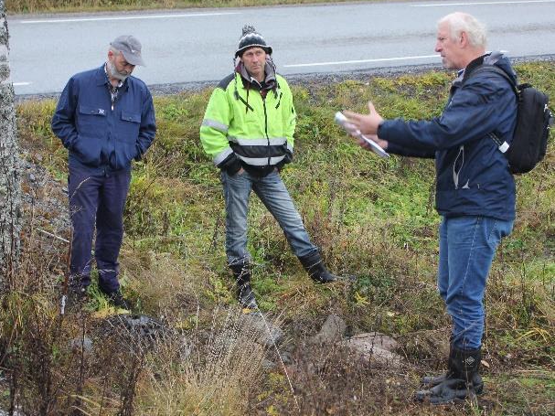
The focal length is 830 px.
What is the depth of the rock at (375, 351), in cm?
534.0
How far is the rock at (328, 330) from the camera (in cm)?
564.8
